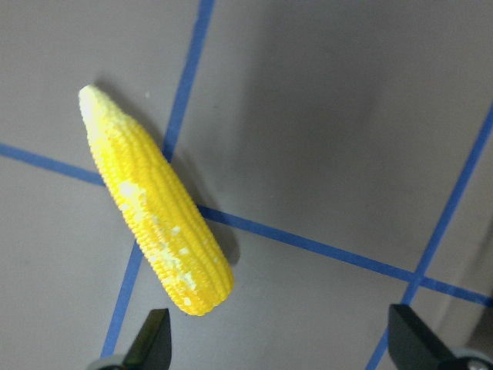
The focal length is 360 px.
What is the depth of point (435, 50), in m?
0.276
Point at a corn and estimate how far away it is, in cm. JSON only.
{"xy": [180, 248], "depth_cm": 25.6}
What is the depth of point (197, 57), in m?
0.268
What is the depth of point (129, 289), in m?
0.314
